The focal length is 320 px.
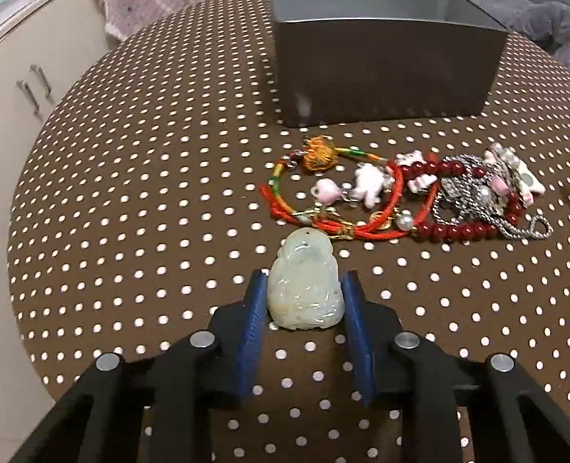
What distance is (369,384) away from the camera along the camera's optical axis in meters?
0.07

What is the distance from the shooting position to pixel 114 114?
20.7 centimetres

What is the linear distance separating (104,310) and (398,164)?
0.16 metres

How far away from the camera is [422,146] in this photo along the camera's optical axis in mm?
169

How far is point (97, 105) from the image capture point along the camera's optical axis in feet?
0.72

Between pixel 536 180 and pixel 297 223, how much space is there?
0.465 feet

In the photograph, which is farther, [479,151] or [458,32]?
[479,151]

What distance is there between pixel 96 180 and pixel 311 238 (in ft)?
0.46

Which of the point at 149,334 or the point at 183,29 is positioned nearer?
the point at 149,334

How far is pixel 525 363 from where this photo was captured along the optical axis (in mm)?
100

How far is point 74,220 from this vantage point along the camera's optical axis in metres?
0.16

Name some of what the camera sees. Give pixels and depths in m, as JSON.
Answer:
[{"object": "table", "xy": [137, 193], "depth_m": 0.164}]

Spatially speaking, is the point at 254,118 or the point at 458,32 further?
the point at 254,118

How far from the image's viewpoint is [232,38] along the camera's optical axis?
10.19 inches

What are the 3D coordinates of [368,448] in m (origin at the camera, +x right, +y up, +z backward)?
(0.028, -0.080, -0.094)

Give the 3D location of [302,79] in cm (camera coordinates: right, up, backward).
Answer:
(0.8, 8.0, -15.6)

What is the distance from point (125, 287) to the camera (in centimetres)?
13.5

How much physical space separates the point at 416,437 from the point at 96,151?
8.91 inches
